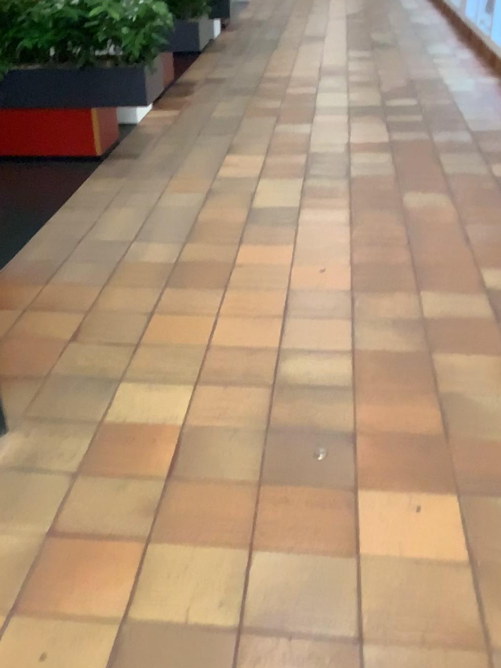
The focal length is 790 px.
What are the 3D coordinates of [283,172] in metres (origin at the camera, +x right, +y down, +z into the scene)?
(0.19, -0.93, 4.64)

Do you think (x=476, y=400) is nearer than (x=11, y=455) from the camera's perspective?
No

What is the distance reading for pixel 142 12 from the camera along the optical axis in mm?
4624

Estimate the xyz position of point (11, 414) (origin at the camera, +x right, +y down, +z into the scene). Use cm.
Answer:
(-74, 25, 239)

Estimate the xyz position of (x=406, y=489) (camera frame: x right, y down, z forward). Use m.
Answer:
(0.41, 0.41, 2.08)

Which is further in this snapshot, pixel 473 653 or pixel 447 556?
pixel 447 556

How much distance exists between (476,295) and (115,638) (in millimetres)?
2071

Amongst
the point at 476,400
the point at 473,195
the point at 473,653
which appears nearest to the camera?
the point at 473,653

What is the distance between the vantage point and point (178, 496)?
6.74 ft

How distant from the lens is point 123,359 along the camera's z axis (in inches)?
107

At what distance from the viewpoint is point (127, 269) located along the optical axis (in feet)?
11.3

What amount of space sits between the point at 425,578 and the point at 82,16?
377cm

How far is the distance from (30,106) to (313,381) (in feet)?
9.73

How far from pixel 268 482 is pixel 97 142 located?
11.0ft

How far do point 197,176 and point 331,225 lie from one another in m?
1.10

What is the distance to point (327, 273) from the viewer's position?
132 inches

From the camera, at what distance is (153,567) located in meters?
1.82

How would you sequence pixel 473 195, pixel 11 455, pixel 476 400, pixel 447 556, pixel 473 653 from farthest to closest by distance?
1. pixel 473 195
2. pixel 476 400
3. pixel 11 455
4. pixel 447 556
5. pixel 473 653

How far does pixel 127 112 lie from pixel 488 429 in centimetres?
334

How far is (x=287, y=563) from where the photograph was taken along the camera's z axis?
1.83 meters

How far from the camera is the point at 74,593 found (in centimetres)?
174

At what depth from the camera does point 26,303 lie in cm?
313
